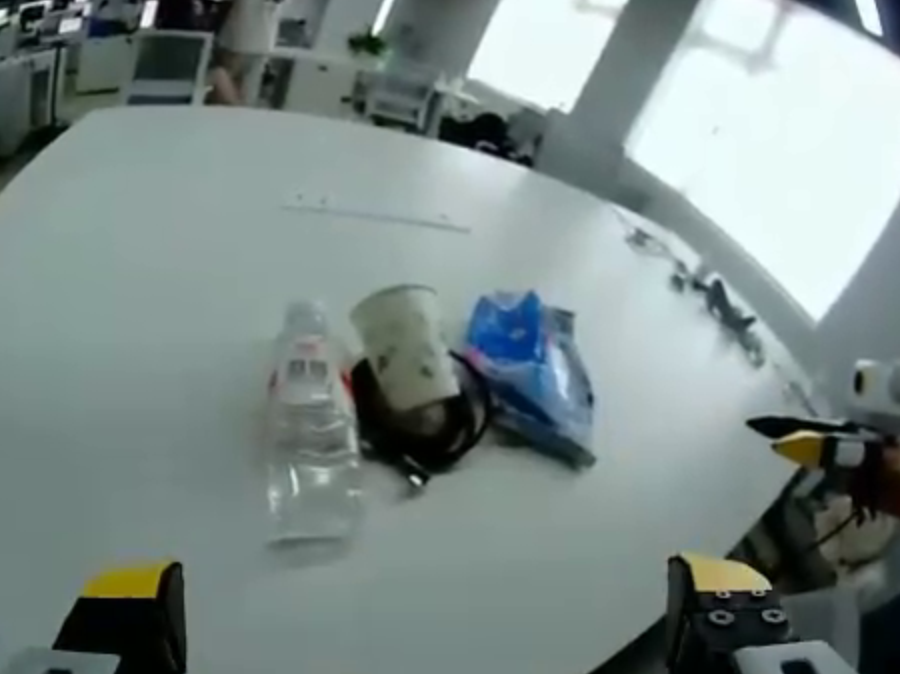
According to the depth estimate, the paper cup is 28.6 cm from the camera.
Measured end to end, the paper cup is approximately 8.3 cm.
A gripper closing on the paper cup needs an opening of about 5.2 cm.
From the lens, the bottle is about 27.0 cm away.
